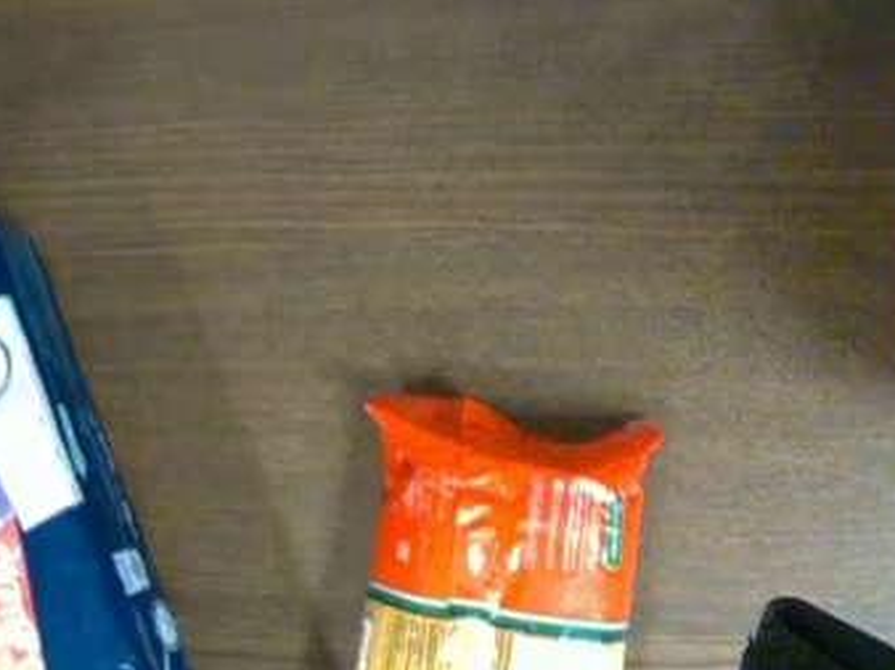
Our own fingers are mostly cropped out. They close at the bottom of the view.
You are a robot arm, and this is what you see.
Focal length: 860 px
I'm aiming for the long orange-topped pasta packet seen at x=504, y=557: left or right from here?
right

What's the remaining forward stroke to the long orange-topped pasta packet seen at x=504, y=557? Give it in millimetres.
about 141 mm

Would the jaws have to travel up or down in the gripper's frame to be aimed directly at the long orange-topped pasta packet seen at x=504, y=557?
down

